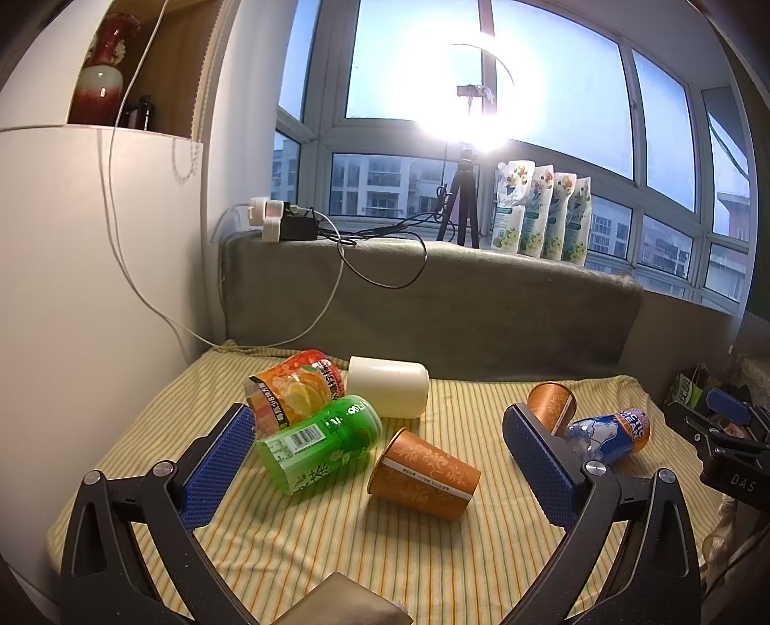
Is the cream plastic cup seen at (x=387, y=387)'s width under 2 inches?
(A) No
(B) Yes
(A) No

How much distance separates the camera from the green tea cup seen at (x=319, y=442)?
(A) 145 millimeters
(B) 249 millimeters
(B) 249 millimeters

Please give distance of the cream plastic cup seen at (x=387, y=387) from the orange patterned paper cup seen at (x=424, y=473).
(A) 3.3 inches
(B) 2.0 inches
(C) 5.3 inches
(C) 5.3 inches

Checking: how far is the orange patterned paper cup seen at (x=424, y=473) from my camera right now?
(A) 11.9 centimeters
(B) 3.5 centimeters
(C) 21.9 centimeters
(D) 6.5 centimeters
(C) 21.9 centimeters

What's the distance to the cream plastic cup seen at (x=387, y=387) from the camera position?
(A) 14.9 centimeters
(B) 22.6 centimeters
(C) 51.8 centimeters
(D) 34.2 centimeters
(D) 34.2 centimeters

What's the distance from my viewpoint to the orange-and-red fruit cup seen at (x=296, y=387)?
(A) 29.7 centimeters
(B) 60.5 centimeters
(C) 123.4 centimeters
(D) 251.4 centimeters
(A) 29.7 centimeters

